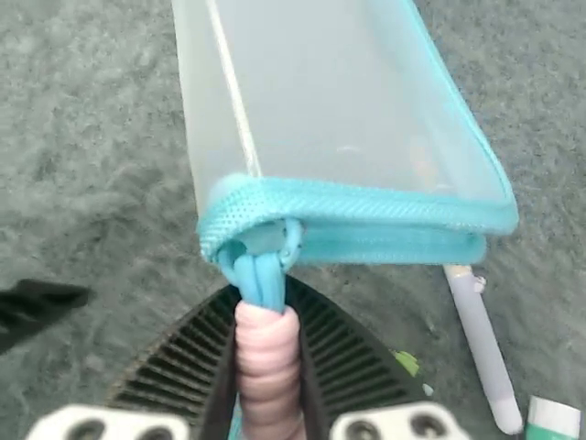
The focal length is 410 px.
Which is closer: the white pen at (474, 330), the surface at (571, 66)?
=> The white pen at (474, 330)
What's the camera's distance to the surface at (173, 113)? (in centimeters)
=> 21.4 centimeters
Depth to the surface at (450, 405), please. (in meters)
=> 0.191 meters
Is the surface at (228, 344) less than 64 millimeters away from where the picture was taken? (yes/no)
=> No
